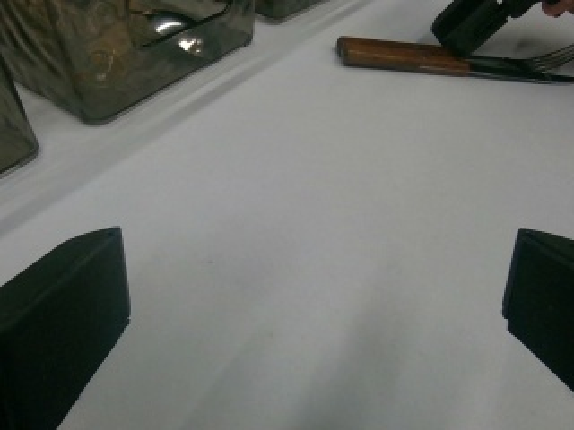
Depth comparison of the surface at (427, 357) and the surface at (540, 88): the farther is the surface at (540, 88).
When the surface at (106, 196) and the surface at (542, 377) are compared by distance to the camera, the closer is the surface at (542, 377).
The distance from the camera to the surface at (555, 167) is 24.1 centimeters.
Of the surface at (384, 301) and the surface at (330, 212), the shallower in depth is the surface at (384, 301).
distance from the surface at (555, 167) to the surface at (384, 301) is roughly 16.1 centimeters
